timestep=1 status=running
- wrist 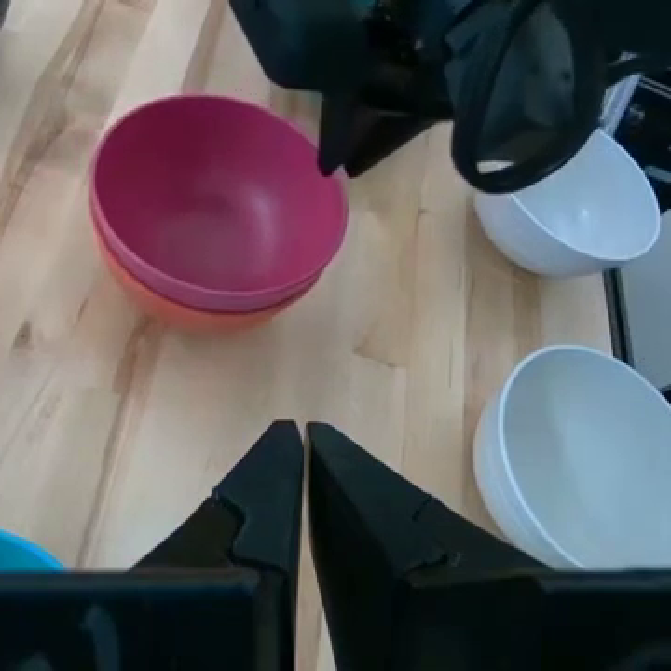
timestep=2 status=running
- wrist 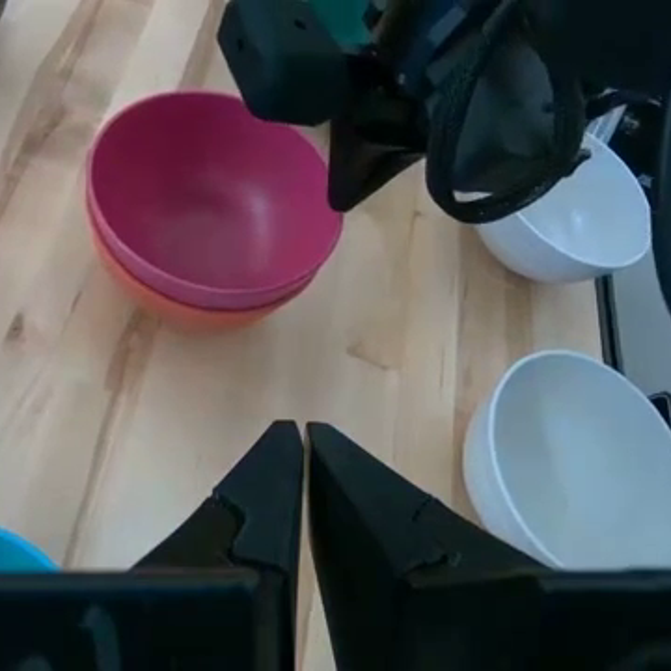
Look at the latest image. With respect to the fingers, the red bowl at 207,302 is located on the left.
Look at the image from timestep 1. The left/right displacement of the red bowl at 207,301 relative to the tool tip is 3.2 centimetres left.
